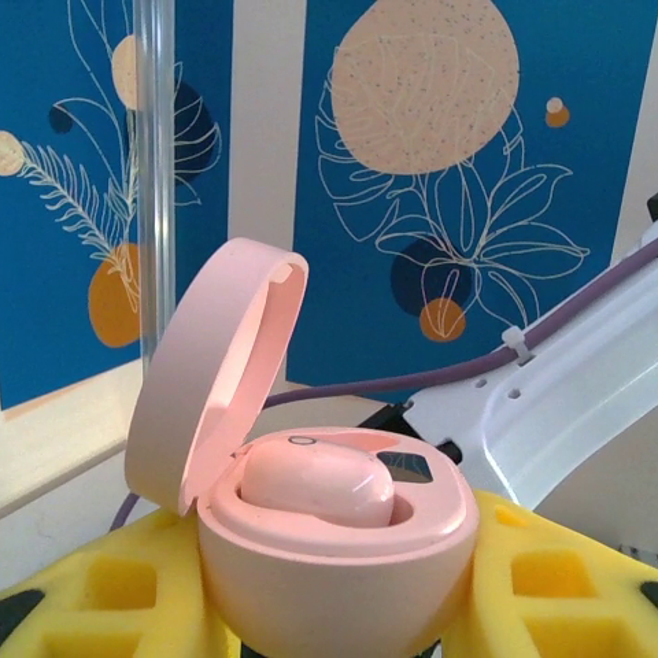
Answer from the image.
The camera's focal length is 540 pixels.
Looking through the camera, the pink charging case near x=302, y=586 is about 6.0 cm away.
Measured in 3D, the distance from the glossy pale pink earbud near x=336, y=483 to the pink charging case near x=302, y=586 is 1.3 cm.
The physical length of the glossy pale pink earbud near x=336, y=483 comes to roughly 2.0 cm.
